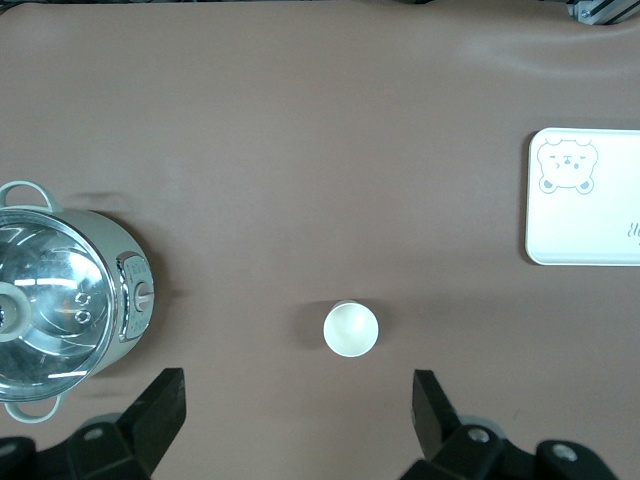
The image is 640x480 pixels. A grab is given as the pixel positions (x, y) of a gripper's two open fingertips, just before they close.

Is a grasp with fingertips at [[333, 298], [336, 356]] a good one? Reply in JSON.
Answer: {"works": true}

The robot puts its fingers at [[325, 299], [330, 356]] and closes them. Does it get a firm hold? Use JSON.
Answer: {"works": false, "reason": "slips"}

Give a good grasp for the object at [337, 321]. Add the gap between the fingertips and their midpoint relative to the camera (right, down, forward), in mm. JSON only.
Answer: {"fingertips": [[320, 336], [376, 313]], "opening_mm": 90, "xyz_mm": [38, 120, 577]}

